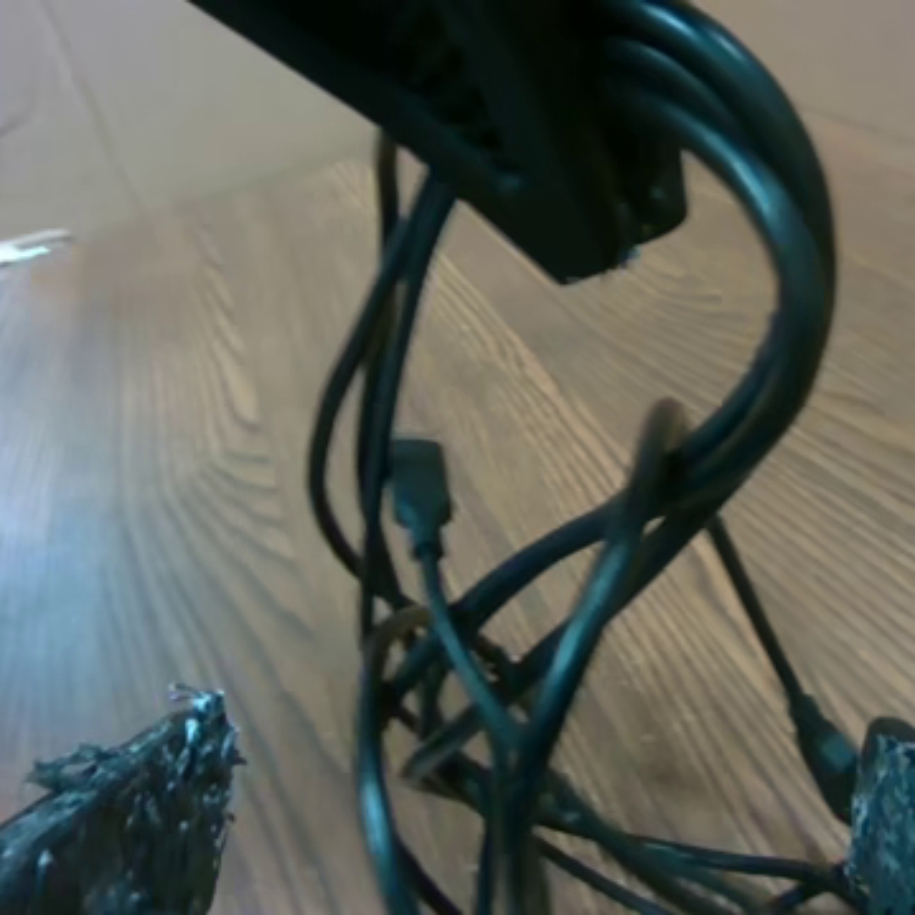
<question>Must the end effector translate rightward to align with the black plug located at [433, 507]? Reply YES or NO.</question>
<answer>NO</answer>
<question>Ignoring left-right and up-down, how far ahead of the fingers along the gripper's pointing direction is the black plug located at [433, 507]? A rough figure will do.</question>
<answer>about 0.08 m</answer>
